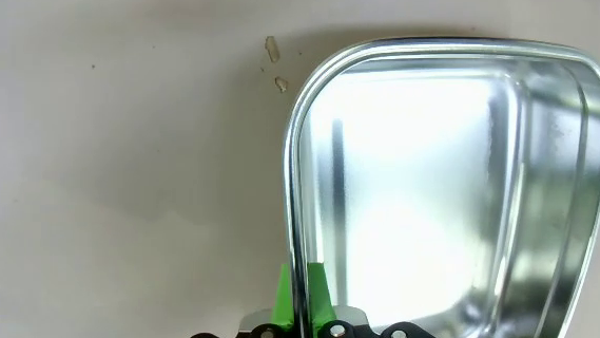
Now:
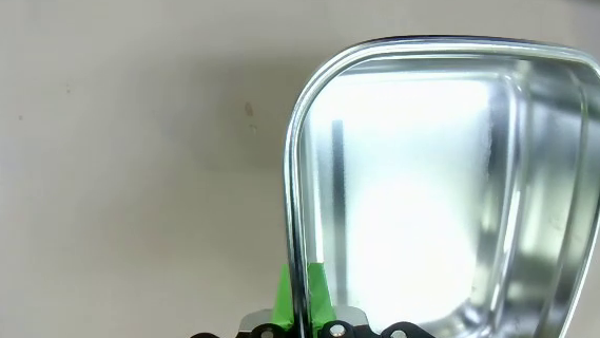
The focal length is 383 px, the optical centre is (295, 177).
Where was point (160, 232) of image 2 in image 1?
[129, 273]
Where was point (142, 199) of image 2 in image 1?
[92, 221]
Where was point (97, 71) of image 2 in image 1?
[0, 9]
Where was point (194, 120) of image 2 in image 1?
[166, 77]
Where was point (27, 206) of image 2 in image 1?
out of view
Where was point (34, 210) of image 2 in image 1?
out of view
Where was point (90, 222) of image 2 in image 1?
[23, 257]
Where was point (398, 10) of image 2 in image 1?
out of view
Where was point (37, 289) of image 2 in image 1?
out of view
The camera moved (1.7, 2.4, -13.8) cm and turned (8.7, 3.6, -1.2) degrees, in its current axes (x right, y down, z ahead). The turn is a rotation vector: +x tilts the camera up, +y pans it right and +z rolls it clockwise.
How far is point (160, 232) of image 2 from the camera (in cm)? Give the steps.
Same point in image 1: (129, 273)
Lens distortion: too large to triangulate
Estimated depth ≈ 29.1 cm
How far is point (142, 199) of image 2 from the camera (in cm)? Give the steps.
Same point in image 1: (92, 221)
Lens distortion: too large to triangulate
Estimated depth ≈ 28.4 cm
